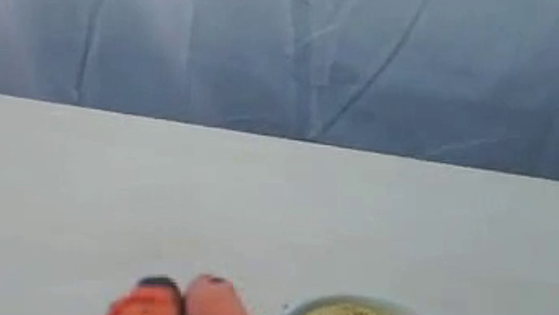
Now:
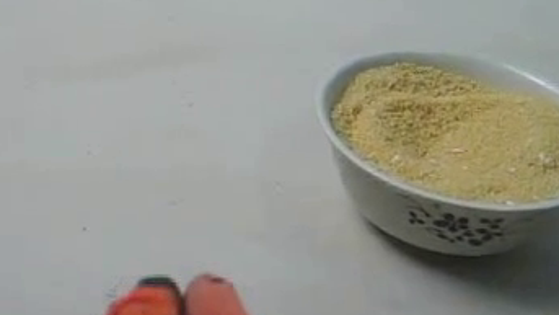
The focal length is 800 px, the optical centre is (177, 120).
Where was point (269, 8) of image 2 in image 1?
[243, 210]
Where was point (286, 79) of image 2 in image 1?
[251, 288]
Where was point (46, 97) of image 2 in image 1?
[47, 292]
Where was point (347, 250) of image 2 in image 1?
out of view
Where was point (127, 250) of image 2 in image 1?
out of view
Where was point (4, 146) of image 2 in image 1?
out of view
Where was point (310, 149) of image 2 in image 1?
out of view
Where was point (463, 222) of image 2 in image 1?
out of view
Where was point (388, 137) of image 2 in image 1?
out of view
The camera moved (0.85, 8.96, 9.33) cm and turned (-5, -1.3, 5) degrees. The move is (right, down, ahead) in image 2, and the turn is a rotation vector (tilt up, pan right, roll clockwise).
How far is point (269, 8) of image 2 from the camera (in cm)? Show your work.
Same point in image 1: (243, 210)
Lens distortion: small
With the camera's turn undone = (243, 210) rotated by (5, 1.3, -5) degrees = (265, 133)
Parallax in y = 133 - 8 = 125 px
Pixels from centre = 133 - 120 = 13 px
Depth = (focal length · move down - pixels from centre · move ahead) / parallax = (800 · 8.96 - 13 · 9.33) / 125 = (7168 - 121.29) / 125 = 7046.71 / 125 = 56.4 cm
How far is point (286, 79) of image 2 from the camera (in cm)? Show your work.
Same point in image 1: (251, 288)
Lens distortion: small
With the camera's turn undone = (251, 288) rotated by (5, 1.3, -5) degrees = (279, 209)
Parallax in y = 209 - 79 = 130 px
Pixels from centre = 209 - 120 = 89 px
Depth = (focal length · move down - pixels from centre · move ahead) / parallax = (800 · 8.96 - 89 · 9.33) / 130 = (7168 - 830.37) / 130 = 6337.63 / 130 = 48.8 cm
